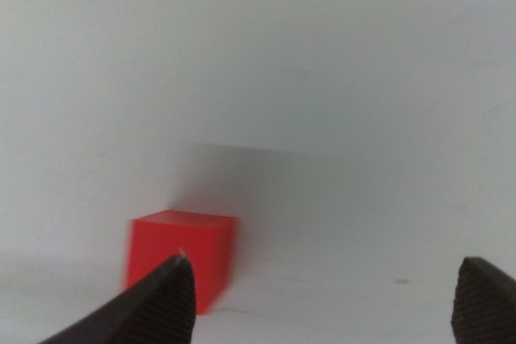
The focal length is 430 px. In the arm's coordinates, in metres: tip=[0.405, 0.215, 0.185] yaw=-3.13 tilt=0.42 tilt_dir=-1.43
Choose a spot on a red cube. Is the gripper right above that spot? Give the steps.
Red cube: pixel (170, 232)
Spot straight below the gripper: (324, 239)
Gap right in the picture: about -0.078 m
Gap up in the picture: about 0.009 m
Picture right, in the arm's axes = (cos(yaw), sin(yaw)) = (cos(-3.13), sin(-3.13)) = (-1.000, -0.012)
Picture up, in the arm's axes = (-sin(yaw), cos(yaw)) = (0.012, -1.000)
Move = gap right * picture right + gap up * picture up = -0.078 * (-1.000, -0.012) + 0.009 * (0.012, -1.000) = (0.078, -0.008) m
New position = tip + move = (0.405, 0.215) + (0.078, -0.008) = (0.483, 0.207) m
Length of the move = sqrt(0.078^2 + (-0.008)^2) = 0.078 m
Lined up (within 0.02 m)? 0.078 >= 0.02, so no
